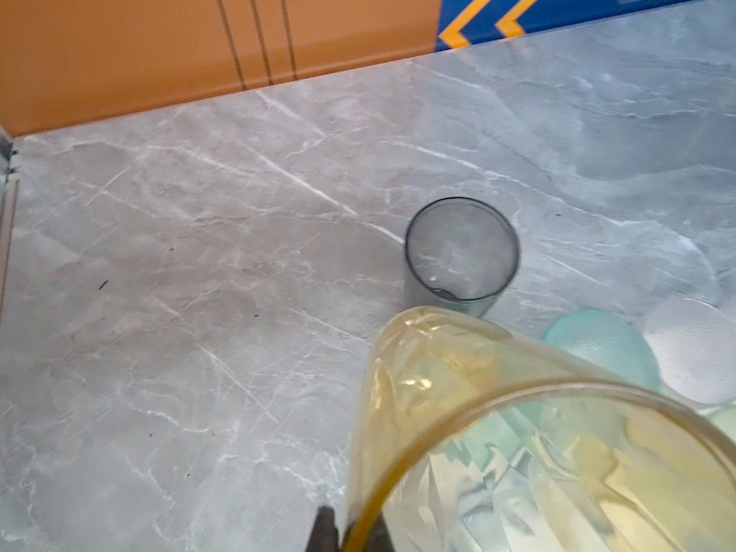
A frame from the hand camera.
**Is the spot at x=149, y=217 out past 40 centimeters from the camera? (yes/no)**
Yes.

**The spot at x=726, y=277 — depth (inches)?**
18.8 inches.

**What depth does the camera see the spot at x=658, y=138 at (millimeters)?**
559 millimeters.

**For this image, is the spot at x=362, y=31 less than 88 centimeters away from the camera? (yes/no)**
Yes.

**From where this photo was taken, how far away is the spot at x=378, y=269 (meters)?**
0.482 meters.

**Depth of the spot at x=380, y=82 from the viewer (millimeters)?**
602 millimeters.

